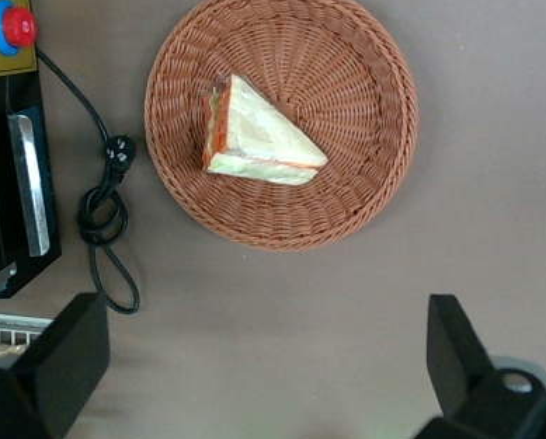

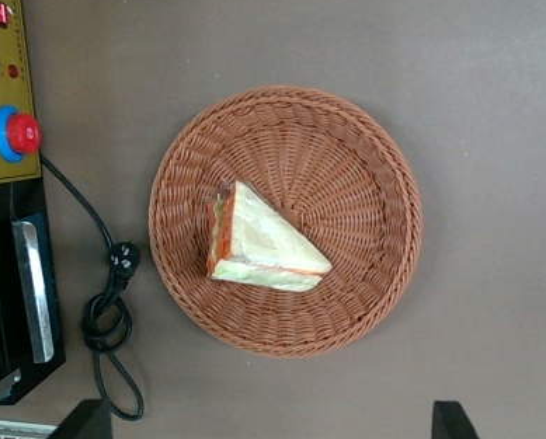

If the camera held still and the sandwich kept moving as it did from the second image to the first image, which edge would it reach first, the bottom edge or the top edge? the top edge
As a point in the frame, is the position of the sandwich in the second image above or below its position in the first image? below
